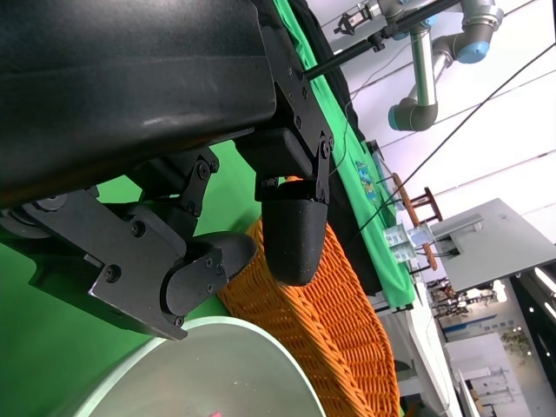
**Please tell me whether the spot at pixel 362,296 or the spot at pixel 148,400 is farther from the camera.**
The spot at pixel 362,296 is further away.

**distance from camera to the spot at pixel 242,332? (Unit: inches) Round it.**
7in or so.

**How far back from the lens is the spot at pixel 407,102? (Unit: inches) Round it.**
It's roughly 54in from the lens.

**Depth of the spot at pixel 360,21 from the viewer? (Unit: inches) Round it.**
The spot at pixel 360,21 sits about 48in away.

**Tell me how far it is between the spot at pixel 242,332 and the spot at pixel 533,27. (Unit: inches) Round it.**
77in or so.

